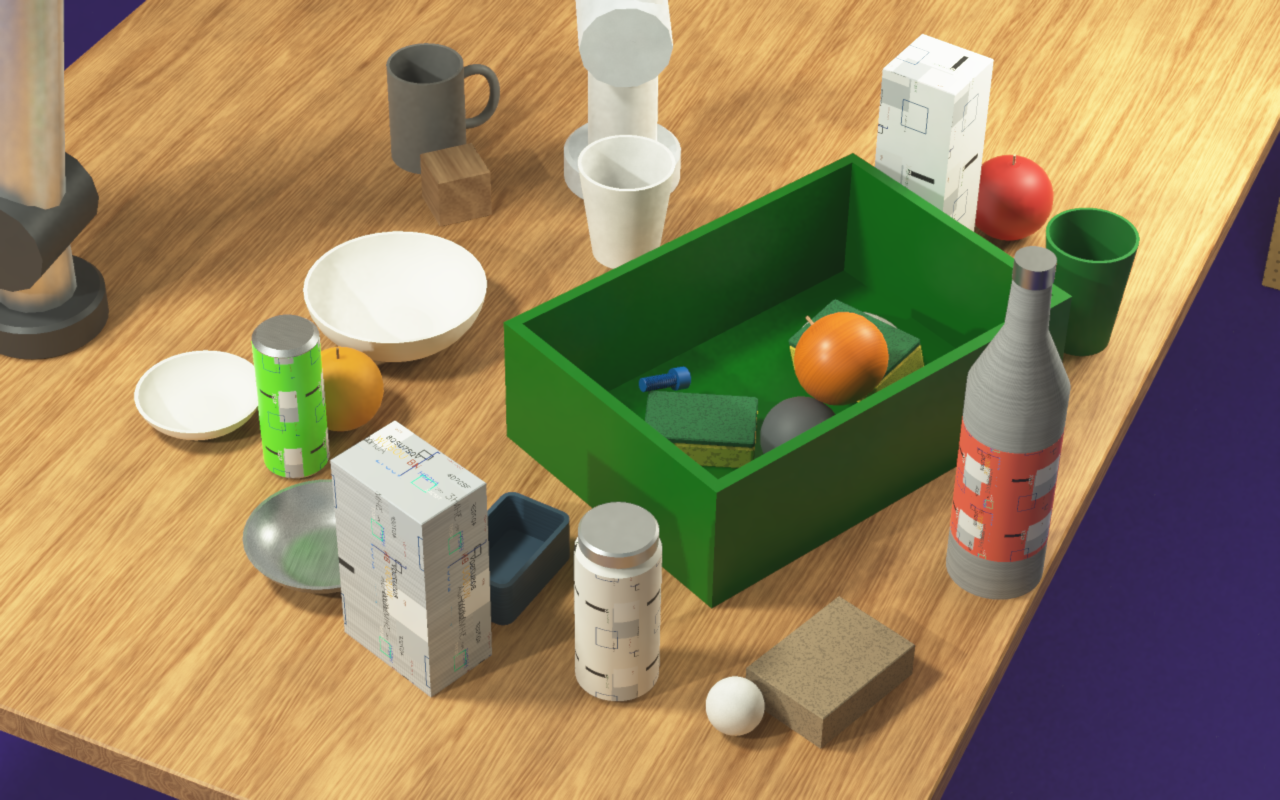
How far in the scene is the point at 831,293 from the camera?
2.357 m

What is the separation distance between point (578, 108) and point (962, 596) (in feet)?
2.418

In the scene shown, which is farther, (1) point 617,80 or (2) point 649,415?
(1) point 617,80

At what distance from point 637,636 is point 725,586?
139 mm

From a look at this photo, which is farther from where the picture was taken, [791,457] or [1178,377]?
[1178,377]

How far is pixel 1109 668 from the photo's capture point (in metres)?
3.011

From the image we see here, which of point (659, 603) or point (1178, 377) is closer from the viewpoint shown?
point (659, 603)

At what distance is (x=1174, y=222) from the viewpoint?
2449mm

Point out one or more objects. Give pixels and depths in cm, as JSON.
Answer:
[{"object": "box", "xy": [935, 124], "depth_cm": 226.1}, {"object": "cup", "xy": [1091, 272], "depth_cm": 222.7}]

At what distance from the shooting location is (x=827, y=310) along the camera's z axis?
7.351 feet

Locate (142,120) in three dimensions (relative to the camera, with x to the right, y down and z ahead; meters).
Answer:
(-0.475, -0.267, 2.555)

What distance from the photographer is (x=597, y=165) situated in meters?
2.379

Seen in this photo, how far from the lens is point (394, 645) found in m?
1.983

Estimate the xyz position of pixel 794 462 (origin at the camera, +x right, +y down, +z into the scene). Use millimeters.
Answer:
(117, 47, 2026)

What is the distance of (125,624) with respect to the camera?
2035 millimetres

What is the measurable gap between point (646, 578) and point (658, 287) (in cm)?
38.8

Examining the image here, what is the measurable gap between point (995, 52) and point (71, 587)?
1109 millimetres

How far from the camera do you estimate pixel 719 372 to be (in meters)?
2.271
